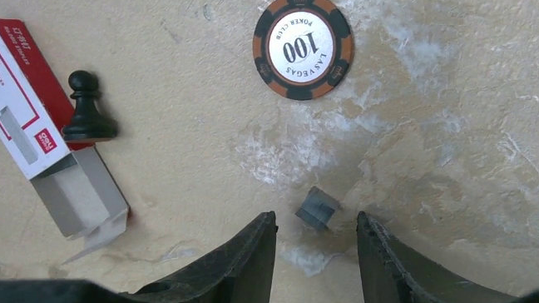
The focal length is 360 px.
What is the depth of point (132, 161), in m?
0.179
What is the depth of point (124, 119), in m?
0.173
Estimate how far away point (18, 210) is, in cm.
21.2
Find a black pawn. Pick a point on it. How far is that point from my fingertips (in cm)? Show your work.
Where the fingertips would meet: pixel (313, 240), depth: about 14.8 cm
Black pawn: pixel (91, 127), depth: about 16.2 cm
Forward = object depth - fingertip depth = 16.2 - 14.8 = 1.4 cm
Right of the fingertips: about -10.0 cm
Down from the fingertips: about -4.8 cm
Straight-line distance = sqrt(forward^2 + right^2 + down^2) = sqrt(1.4^2 + (-10.0)^2 + (-4.8)^2) = 11.2 cm
